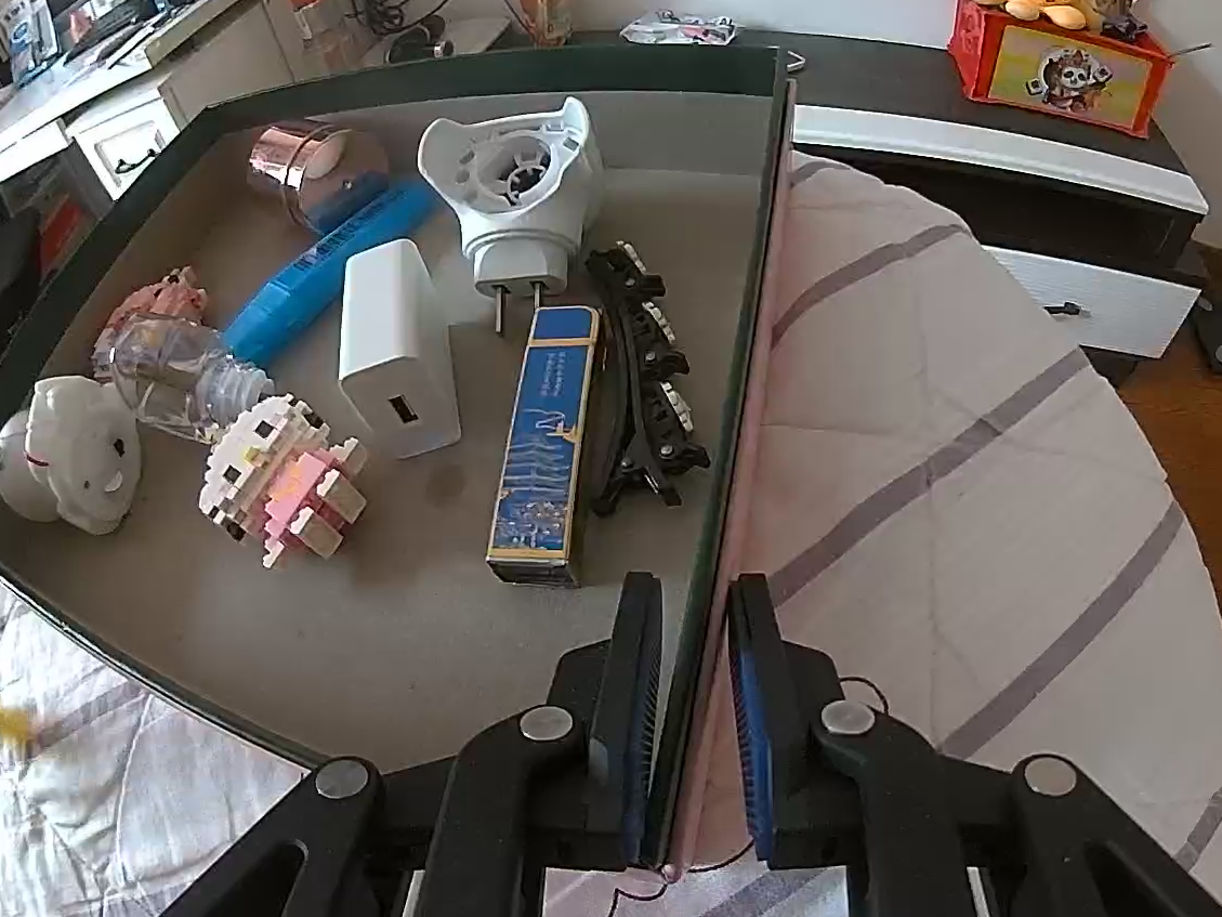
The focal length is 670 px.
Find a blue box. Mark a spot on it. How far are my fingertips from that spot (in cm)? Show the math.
Where the fingertips would meet: pixel (694, 613), depth ≈ 12.9 cm
Blue box: pixel (537, 525), depth ≈ 15.1 cm
Ahead = object depth - fingertip depth = 15.1 - 12.9 = 2.2 cm
Right of the fingertips ≈ -3.6 cm
Down from the fingertips ≈ -1.4 cm
Total distance = √(ahead² + right² + down²) = √(2.2² + (-3.6)² + (-1.4)²) = 4.4 cm
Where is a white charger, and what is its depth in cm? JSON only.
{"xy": [398, 378], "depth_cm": 15.5}
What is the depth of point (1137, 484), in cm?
16.4
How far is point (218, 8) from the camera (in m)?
0.663
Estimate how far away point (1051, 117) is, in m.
0.839
